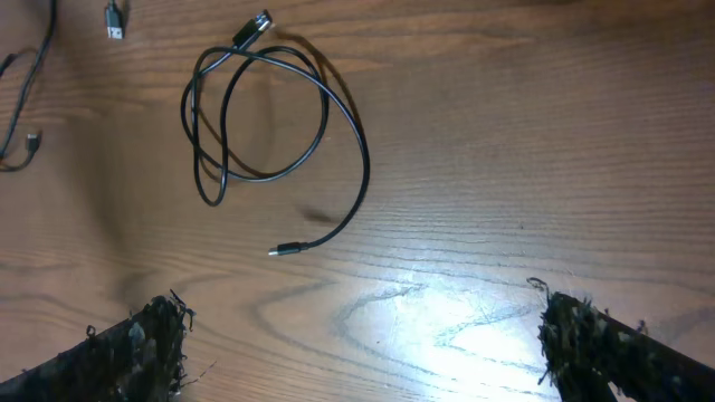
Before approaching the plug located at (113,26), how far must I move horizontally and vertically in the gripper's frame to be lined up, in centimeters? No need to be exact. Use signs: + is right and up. -26, 8
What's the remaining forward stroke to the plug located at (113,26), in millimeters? 347
